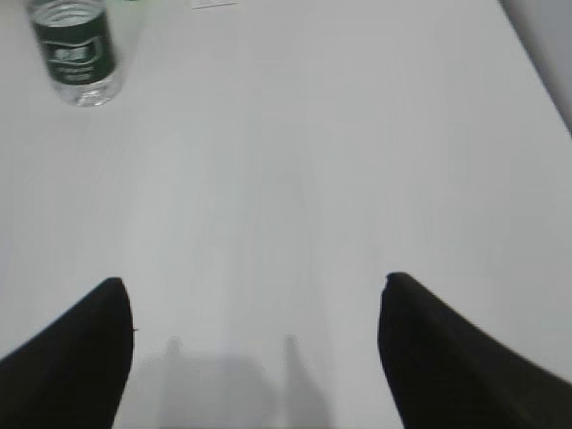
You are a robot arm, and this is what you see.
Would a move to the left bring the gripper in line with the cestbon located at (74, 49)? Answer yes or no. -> Yes.
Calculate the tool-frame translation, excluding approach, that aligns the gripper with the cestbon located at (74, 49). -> 13.9 cm left; 3.4 cm up.
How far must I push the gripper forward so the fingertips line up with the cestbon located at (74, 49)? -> 29.8 cm.
